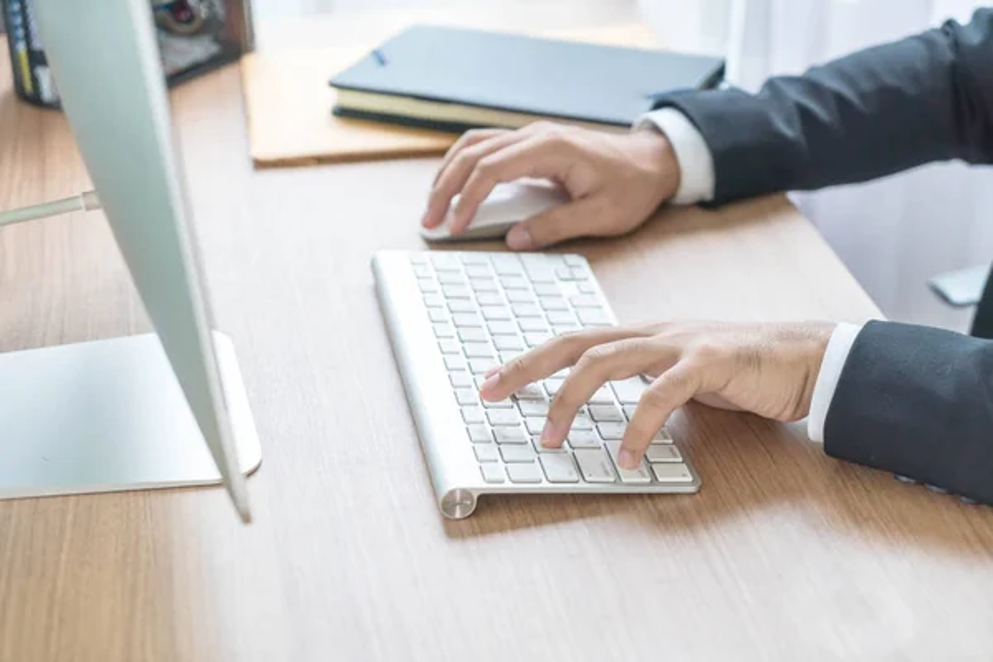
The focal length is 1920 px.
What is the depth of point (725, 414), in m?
1.110
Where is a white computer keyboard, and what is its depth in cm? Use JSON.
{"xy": [489, 335], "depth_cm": 114.8}
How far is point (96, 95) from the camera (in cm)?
86.4
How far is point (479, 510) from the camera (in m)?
1.024
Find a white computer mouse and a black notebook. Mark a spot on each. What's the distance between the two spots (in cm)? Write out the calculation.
White computer mouse: pixel (503, 211), depth ≈ 127.8 cm
Black notebook: pixel (510, 80), depth ≈ 142.7 cm
Difference across the image ≈ 10.7 cm
Depth difference = 142.7 - 127.8 = 14.9 cm
Straight-line distance = √(difference across the image² + depth difference²) = √(10.7² + 14.9²) = 18.3 cm
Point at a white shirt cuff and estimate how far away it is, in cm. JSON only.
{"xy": [829, 378], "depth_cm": 108.3}
